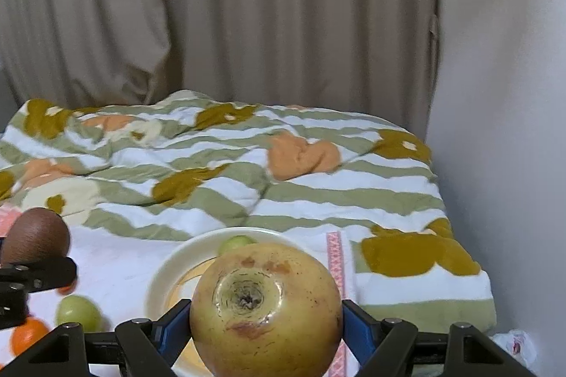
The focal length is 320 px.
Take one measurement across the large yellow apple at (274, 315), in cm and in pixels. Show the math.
Actual size ≈ 5.8 cm
Endpoints: (189, 315), (342, 315)
Size in pixels = 342 - 189 = 153 px
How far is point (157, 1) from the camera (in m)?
0.982
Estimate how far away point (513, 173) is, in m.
0.615
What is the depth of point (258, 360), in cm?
10.1
